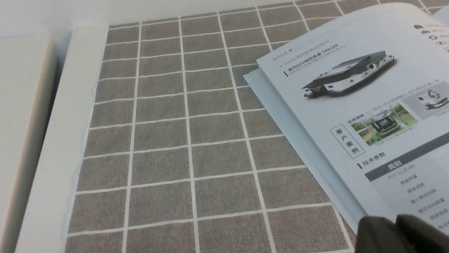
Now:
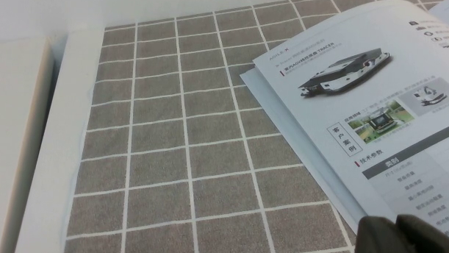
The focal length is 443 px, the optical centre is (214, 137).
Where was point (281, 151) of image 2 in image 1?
[283, 153]
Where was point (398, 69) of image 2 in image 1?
[402, 72]
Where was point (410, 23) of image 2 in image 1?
[415, 26]
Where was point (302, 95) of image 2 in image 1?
[305, 96]
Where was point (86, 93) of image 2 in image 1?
[89, 91]
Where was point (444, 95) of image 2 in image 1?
[448, 99]
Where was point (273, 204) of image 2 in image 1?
[274, 204]
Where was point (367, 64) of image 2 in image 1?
[371, 66]
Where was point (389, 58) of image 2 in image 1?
[394, 61]
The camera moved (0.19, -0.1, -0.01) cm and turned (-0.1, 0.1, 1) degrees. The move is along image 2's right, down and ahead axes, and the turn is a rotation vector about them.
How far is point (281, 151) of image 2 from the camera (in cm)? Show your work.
Match in image 1: (283, 153)
Lens distortion: small
Corrected for the turn = (283, 153) rotated by (0.1, -0.1, -1) degrees = (282, 151)
Shift in x = 282 − 281 = 1 px, too small to triangulate
Depth ≈ 35.7 cm
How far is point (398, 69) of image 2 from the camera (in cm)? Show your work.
Match in image 1: (402, 72)
Lens distortion: small
Corrected for the turn = (402, 72) rotated by (0.1, -0.1, -1) degrees = (400, 68)
Shift in x = 400 − 398 = 2 px, too small to triangulate
Depth ≈ 37.5 cm
